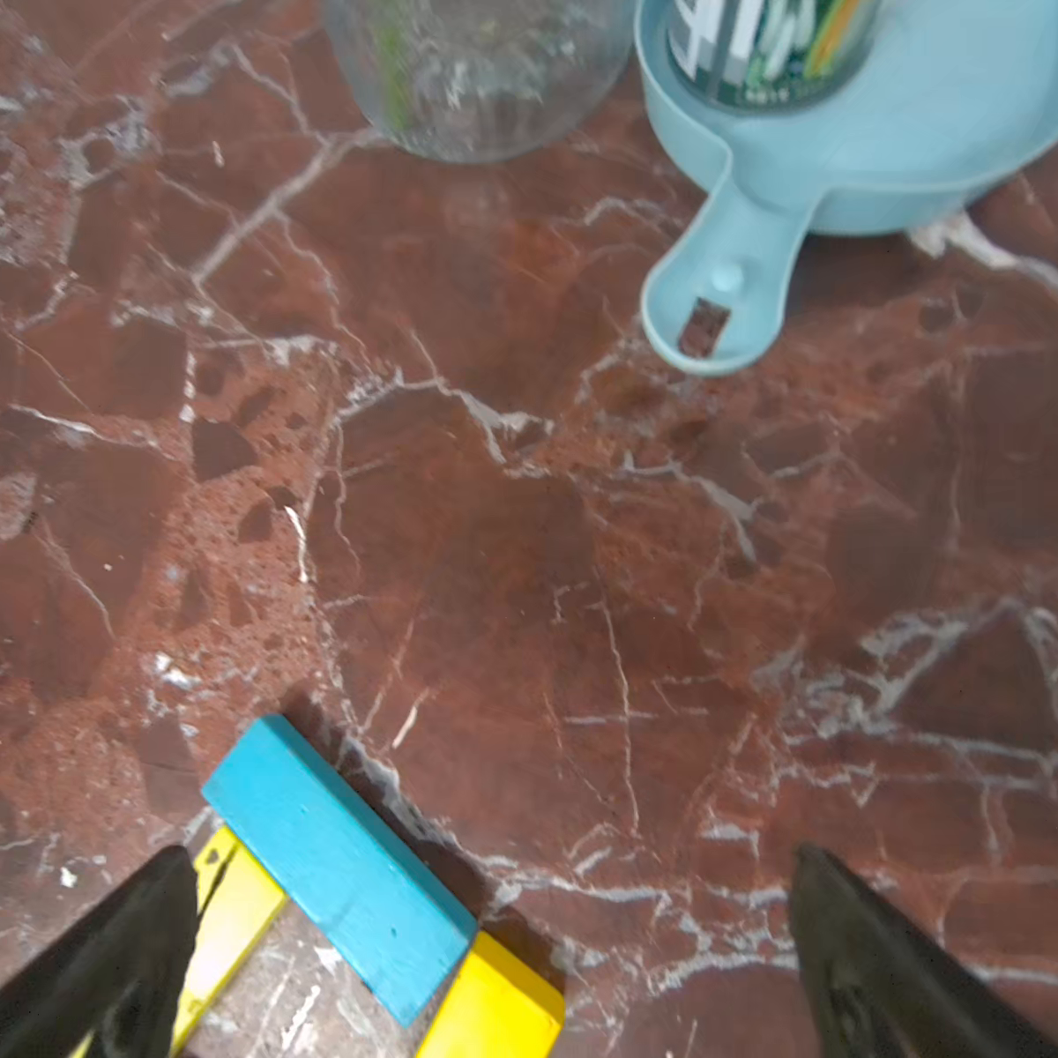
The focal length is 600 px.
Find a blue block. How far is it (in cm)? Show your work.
Location: (328, 850)
Edges: (235, 748), (445, 979)
Span in pixels = √((445 - 235)² + (979 - 748)²) = 312 px
Actual span ≈ 8.9 cm
Distance = focal length × actual span / span in pixels = 600 × 8.9 / 312 = 17.1 cm
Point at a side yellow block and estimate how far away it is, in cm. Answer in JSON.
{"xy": [504, 1008], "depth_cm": 16.5}
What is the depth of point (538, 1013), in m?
0.16
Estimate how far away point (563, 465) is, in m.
0.21
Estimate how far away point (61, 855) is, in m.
0.21
